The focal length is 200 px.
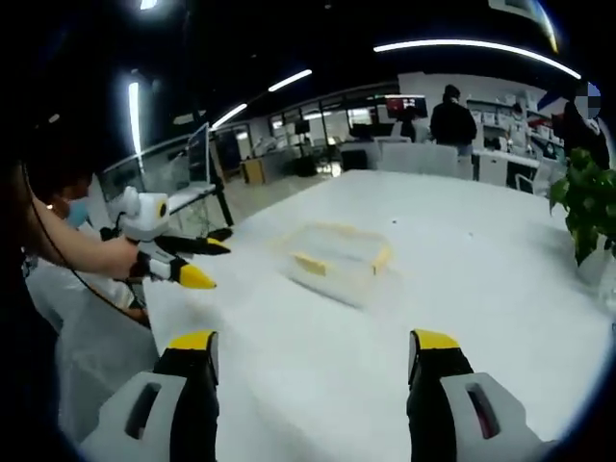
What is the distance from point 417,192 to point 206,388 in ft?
2.628

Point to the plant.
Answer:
(587, 208)

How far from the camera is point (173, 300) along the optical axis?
1.214 ft

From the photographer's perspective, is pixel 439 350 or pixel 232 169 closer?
pixel 439 350

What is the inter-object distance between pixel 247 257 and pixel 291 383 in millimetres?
343

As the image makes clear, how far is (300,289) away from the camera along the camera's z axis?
0.356 meters

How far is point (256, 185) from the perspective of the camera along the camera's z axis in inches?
190.85

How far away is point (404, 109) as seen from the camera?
2449 millimetres

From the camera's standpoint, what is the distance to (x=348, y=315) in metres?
0.286

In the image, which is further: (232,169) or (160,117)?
(232,169)

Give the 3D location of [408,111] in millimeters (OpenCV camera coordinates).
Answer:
(1501, -1951, 2447)

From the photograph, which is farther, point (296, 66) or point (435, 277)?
point (296, 66)

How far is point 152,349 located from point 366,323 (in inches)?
15.08

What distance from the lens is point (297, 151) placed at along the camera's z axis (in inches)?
195.27

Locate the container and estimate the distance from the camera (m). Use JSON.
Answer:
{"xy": [340, 257], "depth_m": 0.421}

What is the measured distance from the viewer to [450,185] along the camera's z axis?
0.718 metres

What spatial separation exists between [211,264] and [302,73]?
4.598m

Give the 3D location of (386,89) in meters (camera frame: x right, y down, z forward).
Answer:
(1.829, -3.594, 3.766)

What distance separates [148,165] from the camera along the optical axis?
3900 mm
